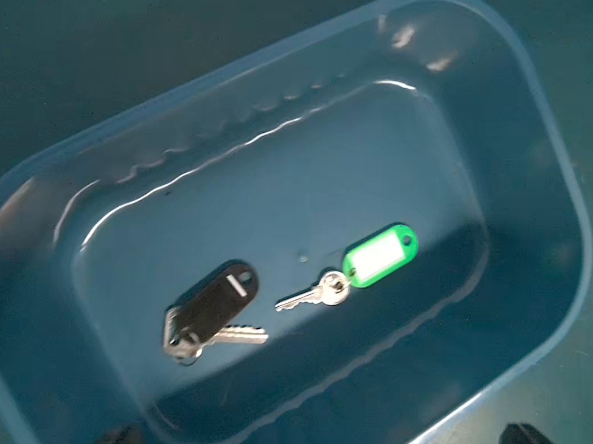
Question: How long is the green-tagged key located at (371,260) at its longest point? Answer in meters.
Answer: Estimated 0.048 meters.

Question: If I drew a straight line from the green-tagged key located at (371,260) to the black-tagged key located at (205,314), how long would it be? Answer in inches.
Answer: My estimate is 3.7 inches.

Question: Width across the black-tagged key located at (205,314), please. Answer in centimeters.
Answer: That'd be about 2.3 centimeters.

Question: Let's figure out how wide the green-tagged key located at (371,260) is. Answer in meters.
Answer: 0.023 meters or so.

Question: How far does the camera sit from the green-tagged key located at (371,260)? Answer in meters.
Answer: I'd say 0.219 meters.

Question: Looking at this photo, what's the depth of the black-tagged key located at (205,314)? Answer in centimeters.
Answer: Depth: 20.0 centimeters.

